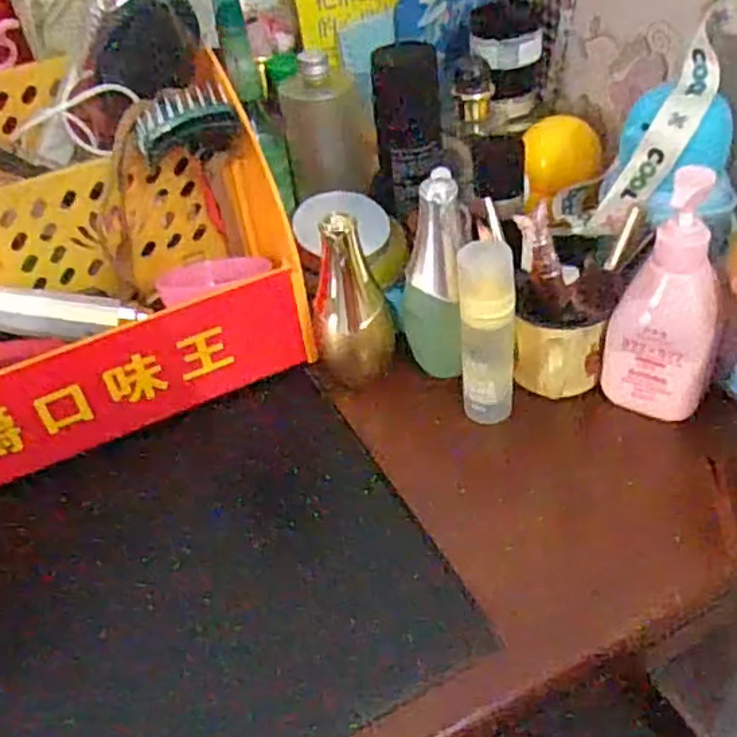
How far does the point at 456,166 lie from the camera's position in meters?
0.626

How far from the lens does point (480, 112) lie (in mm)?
608

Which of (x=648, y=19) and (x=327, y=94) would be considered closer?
(x=648, y=19)

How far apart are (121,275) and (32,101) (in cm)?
14.8

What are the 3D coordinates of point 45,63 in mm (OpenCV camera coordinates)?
(-245, -231, 579)

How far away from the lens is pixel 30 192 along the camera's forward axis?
1.781 feet

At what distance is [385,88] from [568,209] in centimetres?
16.9

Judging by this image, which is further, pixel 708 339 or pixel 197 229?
pixel 197 229

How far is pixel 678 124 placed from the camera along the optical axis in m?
0.470

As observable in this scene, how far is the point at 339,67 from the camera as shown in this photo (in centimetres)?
64.9

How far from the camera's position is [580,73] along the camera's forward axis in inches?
24.71

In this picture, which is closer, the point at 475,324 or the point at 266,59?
the point at 475,324

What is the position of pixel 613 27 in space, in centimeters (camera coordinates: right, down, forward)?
(18.2, -25.3, 56.7)

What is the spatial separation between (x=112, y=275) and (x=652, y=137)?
399 mm

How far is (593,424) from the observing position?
22.17 inches

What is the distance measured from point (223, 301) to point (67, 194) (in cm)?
13.8

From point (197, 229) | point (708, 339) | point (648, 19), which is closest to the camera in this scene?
point (708, 339)

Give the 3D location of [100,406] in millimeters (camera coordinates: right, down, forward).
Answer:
(-189, 27, 537)

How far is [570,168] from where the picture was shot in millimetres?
603

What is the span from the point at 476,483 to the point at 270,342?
0.185 meters

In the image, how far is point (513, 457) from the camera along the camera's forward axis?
56.2 centimetres

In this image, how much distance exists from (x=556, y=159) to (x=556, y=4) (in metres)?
0.132

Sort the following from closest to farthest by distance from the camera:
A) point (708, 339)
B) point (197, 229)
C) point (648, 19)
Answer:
1. point (708, 339)
2. point (648, 19)
3. point (197, 229)
